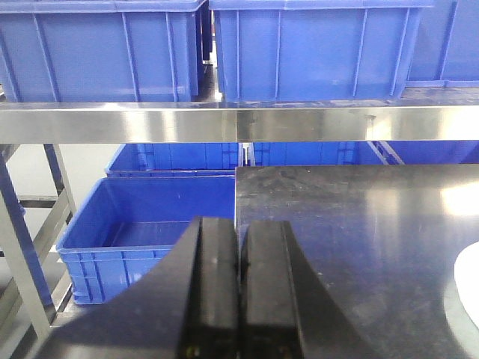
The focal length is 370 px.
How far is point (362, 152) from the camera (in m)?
1.215
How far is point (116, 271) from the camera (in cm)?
85.5
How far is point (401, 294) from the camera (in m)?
0.378
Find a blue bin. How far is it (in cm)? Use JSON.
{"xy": [127, 226], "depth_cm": 117.8}
